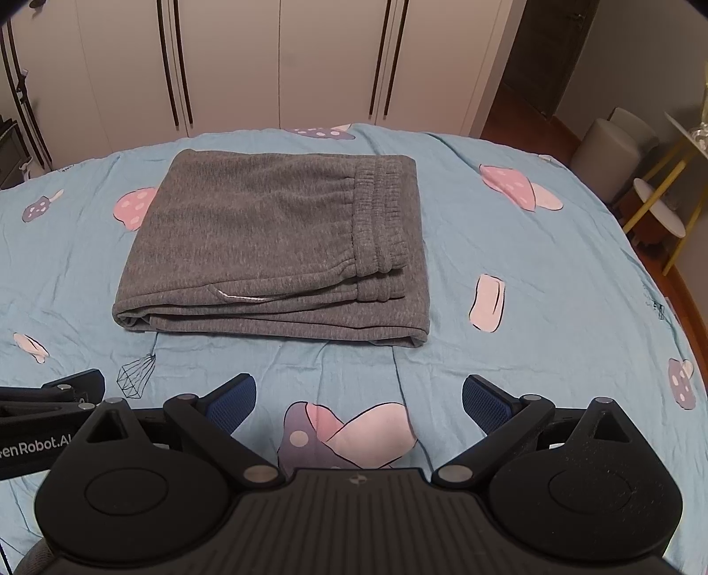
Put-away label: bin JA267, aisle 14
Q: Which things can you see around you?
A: Folded grey garment, bed, wardrobe doors, yellow-legged table, grey seat, gripper
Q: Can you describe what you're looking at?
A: A folded grey garment lies on a light blue patterned bed cover in front of my black gripper, with pale wardrobe doors behind it.
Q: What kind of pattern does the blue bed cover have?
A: Butterfly-like shapes and line drawings
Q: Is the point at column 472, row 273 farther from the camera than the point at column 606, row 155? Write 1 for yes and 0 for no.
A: 0
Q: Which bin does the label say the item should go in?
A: JA267
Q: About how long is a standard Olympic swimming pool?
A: 50 metres
